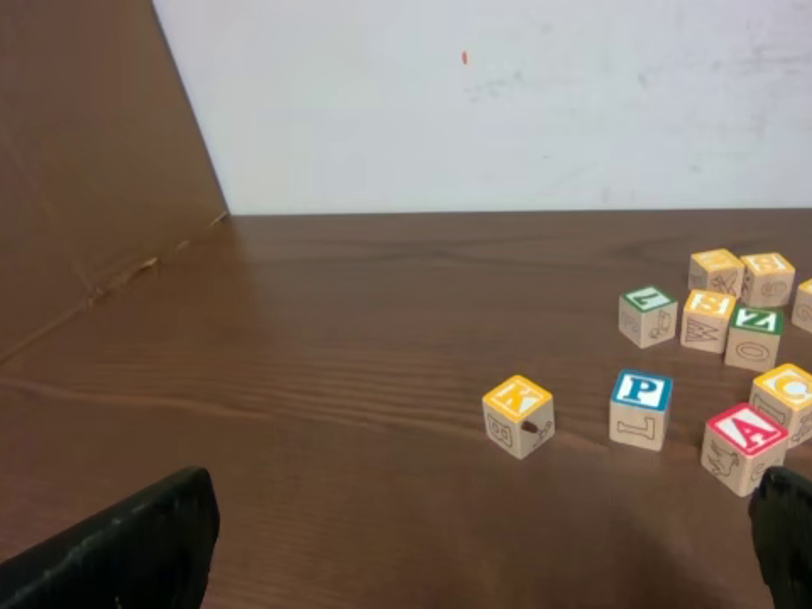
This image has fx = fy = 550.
Looking at the yellow block at x=516, y=415, how wide is it?
roughly 1.7 inches
Please estimate how far the yellow block at x=516, y=415 lies from the brown panel at x=36, y=186.
roughly 19.1 inches
what is distance of the yellow block at x=516, y=415 to the camera
roughly 11.9 inches
